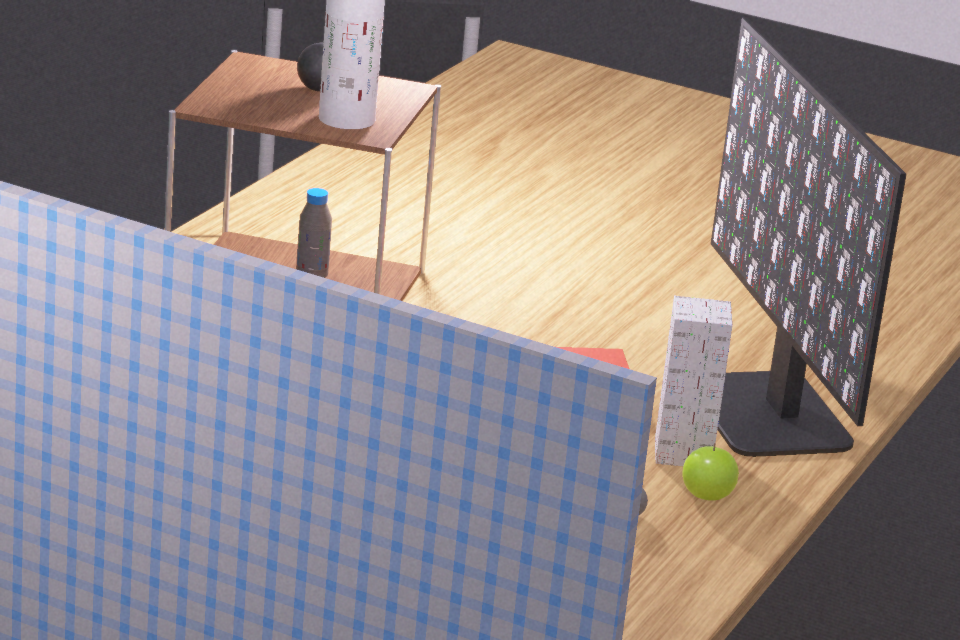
### Please report the distance between the lens and the bottle at <314, 234>. Give it in cm. Reply in plain English.
In camera coordinates, the bottle at <314, 234> has a depth of 369 centimetres.

### From the box at <692, 378>, how far is the monitor at <802, 251> in cm? Reply in plain English.
The distance separating the box at <692, 378> and the monitor at <802, 251> is roughly 22 centimetres.

### Estimate how far from the lens the monitor at <802, 251> is. Give it in cm. Reply in plain English.
In camera coordinates, the monitor at <802, 251> has a depth of 334 centimetres.

